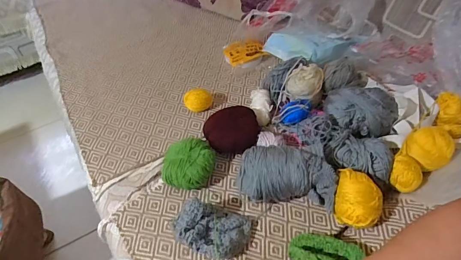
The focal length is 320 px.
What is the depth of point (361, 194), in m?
0.49
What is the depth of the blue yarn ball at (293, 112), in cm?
64.8
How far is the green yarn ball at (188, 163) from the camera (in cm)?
57.7
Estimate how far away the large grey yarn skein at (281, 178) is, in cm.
54.4
